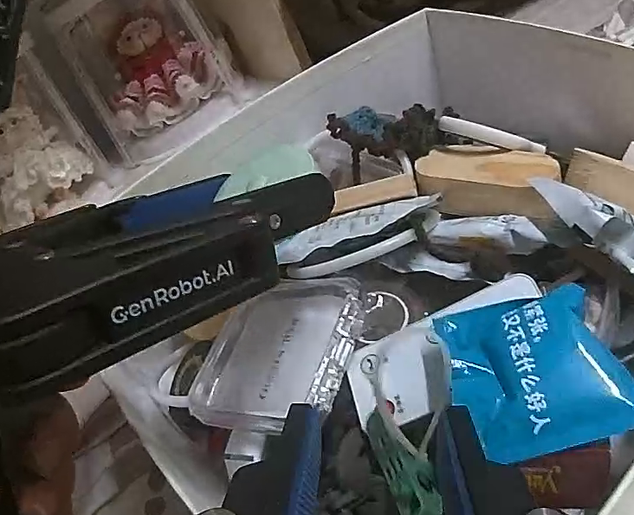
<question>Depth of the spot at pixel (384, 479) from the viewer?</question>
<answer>17.2 centimeters</answer>
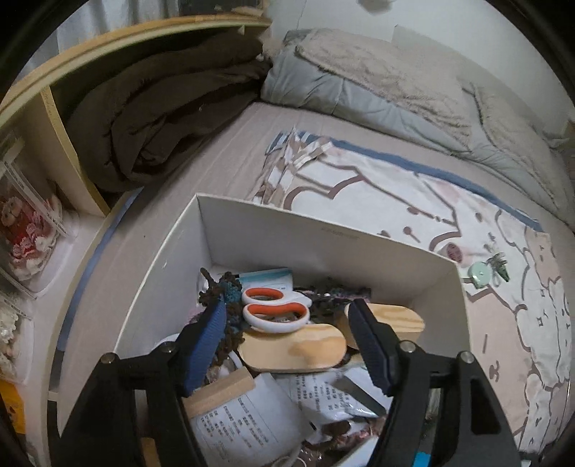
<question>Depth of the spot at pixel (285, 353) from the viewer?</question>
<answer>15.7 centimeters</answer>
